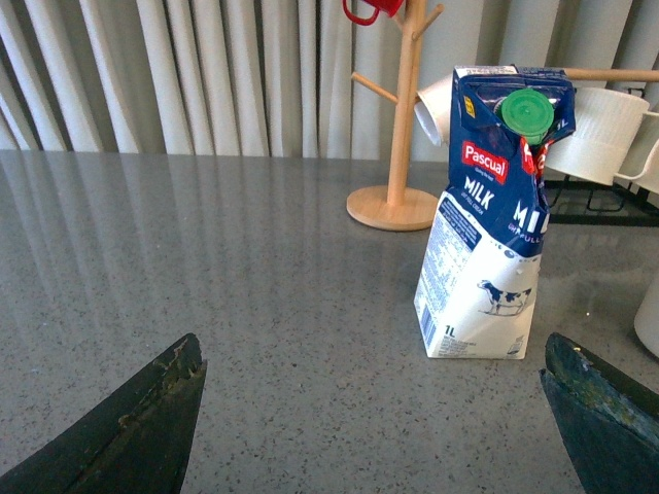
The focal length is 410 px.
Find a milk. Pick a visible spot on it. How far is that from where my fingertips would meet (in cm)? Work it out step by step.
Where the fingertips would meet: at (365, 340), depth ≈ 10.2 cm
Milk: at (489, 227), depth ≈ 25.5 cm
Ahead = object depth - fingertip depth = 25.5 - 10.2 = 15.3 cm
Right of the fingertips ≈ 9.0 cm
Down from the fingertips ≈ -3.7 cm
Total distance = sqrt(ahead^2 + right^2 + down^2) = sqrt(15.3^2 + 9.0^2 + (-3.7)^2) = 18.1 cm
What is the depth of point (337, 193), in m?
0.595
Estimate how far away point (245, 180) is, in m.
0.633
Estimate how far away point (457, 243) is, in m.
0.285
